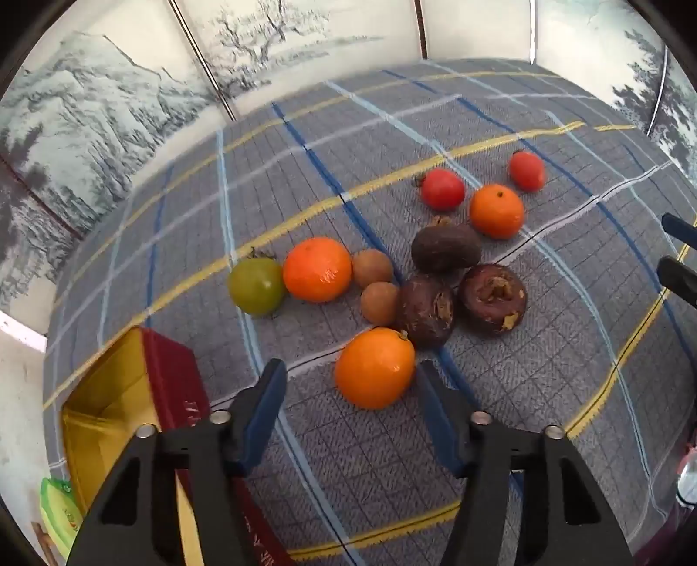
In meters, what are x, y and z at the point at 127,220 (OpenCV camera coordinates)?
(-0.353, -0.118, 0.304)

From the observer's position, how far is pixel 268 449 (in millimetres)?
124

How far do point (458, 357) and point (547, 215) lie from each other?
13.2 cm

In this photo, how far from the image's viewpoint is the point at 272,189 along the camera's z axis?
226 mm

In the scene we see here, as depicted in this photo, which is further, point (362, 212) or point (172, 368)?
point (362, 212)

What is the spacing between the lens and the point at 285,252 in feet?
0.60

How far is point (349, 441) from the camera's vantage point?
119mm

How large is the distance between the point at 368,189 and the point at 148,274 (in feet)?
0.76

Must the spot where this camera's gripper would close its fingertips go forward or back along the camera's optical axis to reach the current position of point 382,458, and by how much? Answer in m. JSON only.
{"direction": "back", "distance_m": 0.019}

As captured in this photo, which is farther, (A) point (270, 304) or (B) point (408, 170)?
(B) point (408, 170)

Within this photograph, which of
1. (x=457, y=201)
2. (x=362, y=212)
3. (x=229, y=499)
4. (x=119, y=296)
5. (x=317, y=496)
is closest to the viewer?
(x=229, y=499)

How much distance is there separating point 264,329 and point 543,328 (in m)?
0.17

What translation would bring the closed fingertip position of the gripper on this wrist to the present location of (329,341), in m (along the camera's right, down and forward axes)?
(-0.011, -0.009, 0.016)

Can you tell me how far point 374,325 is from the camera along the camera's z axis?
138 mm

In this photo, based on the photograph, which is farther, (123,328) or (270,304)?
(123,328)

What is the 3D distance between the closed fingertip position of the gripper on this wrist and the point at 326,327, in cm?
2.9

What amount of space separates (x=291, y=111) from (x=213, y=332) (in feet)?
1.09

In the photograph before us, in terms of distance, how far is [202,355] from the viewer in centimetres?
16.0

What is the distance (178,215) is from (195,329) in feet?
0.54

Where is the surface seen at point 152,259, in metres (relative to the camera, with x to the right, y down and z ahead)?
(-0.210, -0.038, 0.228)

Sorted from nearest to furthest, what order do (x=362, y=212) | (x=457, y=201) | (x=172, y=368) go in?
(x=172, y=368) < (x=457, y=201) < (x=362, y=212)

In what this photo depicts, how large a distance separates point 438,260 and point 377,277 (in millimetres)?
32

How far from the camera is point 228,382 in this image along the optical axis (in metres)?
0.15

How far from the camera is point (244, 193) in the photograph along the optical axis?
0.768ft

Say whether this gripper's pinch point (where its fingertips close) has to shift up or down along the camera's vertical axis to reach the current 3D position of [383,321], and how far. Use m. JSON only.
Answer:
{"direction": "up", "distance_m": 0.022}

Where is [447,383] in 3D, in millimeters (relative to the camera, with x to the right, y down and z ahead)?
(48, 44, 122)

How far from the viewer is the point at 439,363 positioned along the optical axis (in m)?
0.13
